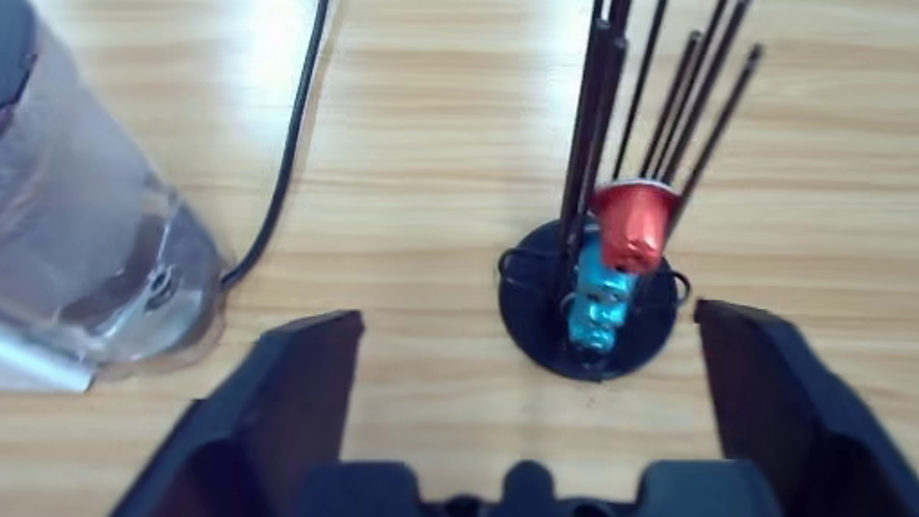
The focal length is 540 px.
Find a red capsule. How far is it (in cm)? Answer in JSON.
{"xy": [634, 223], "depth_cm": 19.5}
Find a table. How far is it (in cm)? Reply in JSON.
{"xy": [881, 116], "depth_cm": 39.9}
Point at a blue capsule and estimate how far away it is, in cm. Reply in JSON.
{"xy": [593, 311], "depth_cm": 25.8}
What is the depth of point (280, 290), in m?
0.327
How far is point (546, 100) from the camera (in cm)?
38.9
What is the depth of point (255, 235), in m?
0.339
